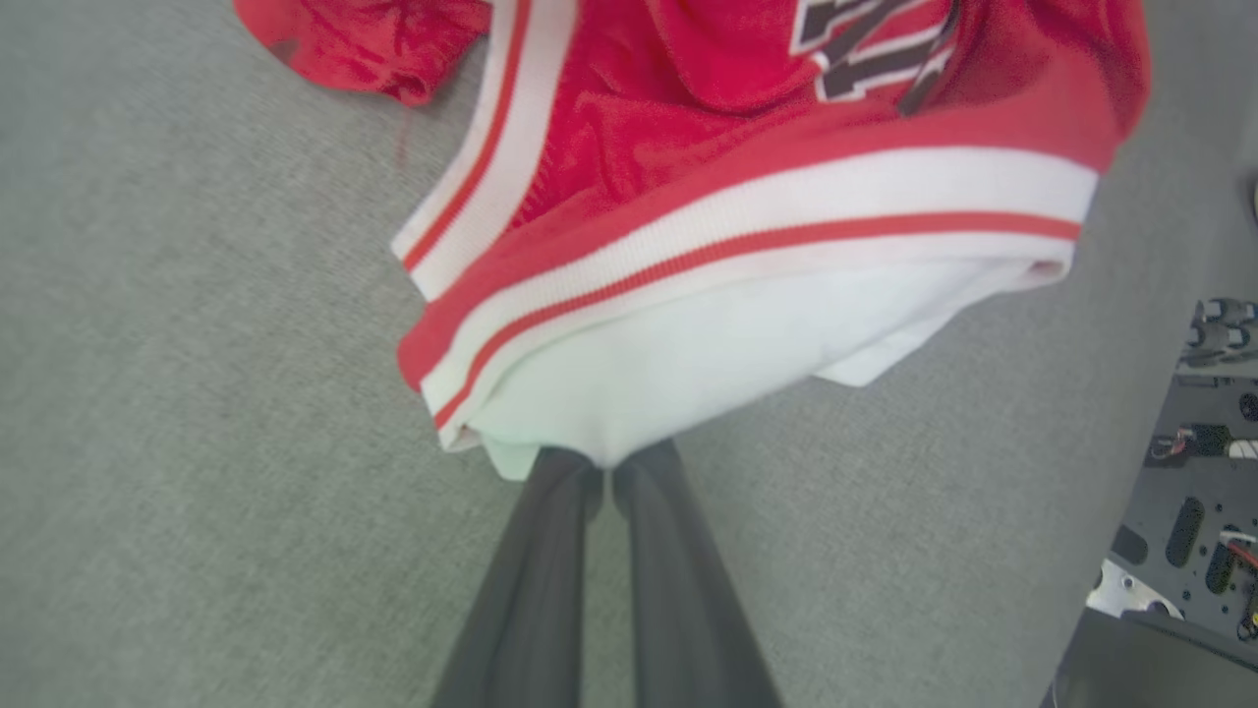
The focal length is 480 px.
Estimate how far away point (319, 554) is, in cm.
12.1
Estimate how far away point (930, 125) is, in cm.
8.6
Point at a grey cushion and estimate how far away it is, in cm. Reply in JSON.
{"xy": [251, 529], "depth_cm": 12.1}
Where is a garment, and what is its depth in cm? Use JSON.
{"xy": [758, 178], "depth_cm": 8.8}
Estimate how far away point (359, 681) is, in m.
0.116
